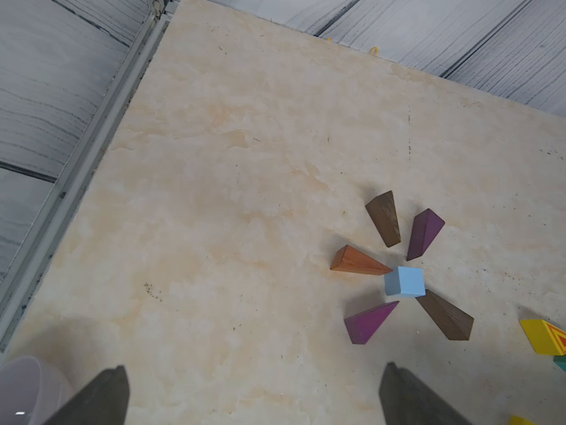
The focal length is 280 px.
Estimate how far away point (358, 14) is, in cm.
44.6
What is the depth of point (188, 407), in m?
0.28
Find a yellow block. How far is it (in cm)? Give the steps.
Pixel: (542, 337)
Edge pixels: (540, 354), (555, 326)
Apparent span = √((555 - 540)² + (354 - 326)²) = 32 px
Physical span ≈ 3.5 cm
Distance = focal length · physical span / apparent span = 280 · 3.5 / 32 = 30.6 cm
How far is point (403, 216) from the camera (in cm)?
38.5
